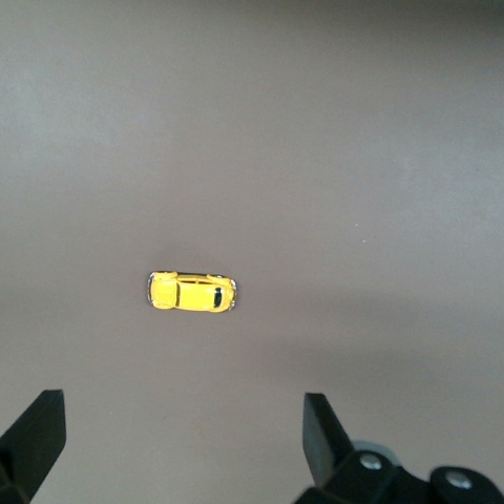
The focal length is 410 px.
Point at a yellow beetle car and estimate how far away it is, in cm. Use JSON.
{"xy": [171, 289], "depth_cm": 49.8}
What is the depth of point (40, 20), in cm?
48.2
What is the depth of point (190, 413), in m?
0.552
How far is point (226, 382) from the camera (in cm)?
54.6
